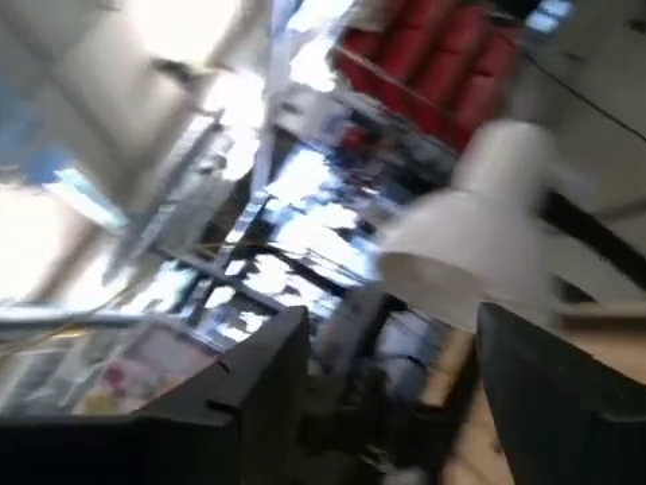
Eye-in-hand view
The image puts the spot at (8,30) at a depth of 2.5 m.
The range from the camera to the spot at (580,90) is 3.0 m.
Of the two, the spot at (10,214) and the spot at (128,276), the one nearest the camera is the spot at (10,214).
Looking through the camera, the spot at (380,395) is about 0.6 m away.
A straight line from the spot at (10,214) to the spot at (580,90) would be 4.1 m long.
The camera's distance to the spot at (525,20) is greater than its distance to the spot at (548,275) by 2.8 m.
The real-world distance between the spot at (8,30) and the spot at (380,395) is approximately 3.0 m.
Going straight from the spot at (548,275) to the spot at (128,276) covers 4.4 m.
